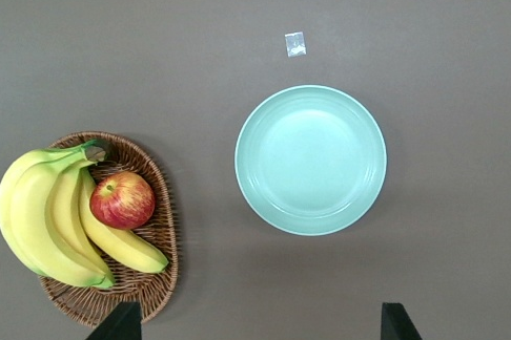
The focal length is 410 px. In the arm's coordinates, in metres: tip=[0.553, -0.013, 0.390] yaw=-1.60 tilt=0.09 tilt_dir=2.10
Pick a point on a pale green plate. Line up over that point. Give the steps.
Pale green plate: at (311, 161)
Spot straight below the gripper: (302, 164)
Offset right in the picture ~ 0.013 m
Offset up in the picture ~ 0.004 m
Picture right, in the arm's axes = (cos(yaw), sin(yaw)) = (cos(-1.60), sin(-1.60)) = (-0.029, -1.000)
Picture up, in the arm's axes = (-sin(yaw), cos(yaw)) = (1.000, -0.029)
Move = offset right * picture right + offset up * picture up = 0.013 * (-0.029, -1.000) + 0.004 * (1.000, -0.029) = (0.004, -0.013) m
New position = tip + move = (0.553, -0.013) + (0.004, -0.013) = (0.557, -0.026) m
Distance to move = sqrt(0.004**2 + (-0.013)**2) = 0.014 m
Lined up before moving (within 0.02 m)? 0.014 < 0.02, so yes
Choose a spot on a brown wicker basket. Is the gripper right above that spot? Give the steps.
Brown wicker basket: at (154, 176)
Spot straight below the gripper: (302, 164)
Offset right in the picture ~ -0.197 m
Offset up in the picture ~ -0.010 m
Picture right, in the arm's axes = (cos(yaw), sin(yaw)) = (cos(-1.60), sin(-1.60)) = (-0.029, -1.000)
Picture up, in the arm's axes = (-sin(yaw), cos(yaw)) = (1.000, -0.029)
Move = offset right * picture right + offset up * picture up = -0.197 * (-0.029, -1.000) + (-0.010) * (1.000, -0.029) = (-0.004, 0.197) m
New position = tip + move = (0.553, -0.013) + (-0.004, 0.197) = (0.549, 0.184) m
Distance to move = sqrt((-0.004)**2 + 0.197**2) = 0.197 m
Lined up (within 0.02 m)? 0.197 >= 0.02, so no
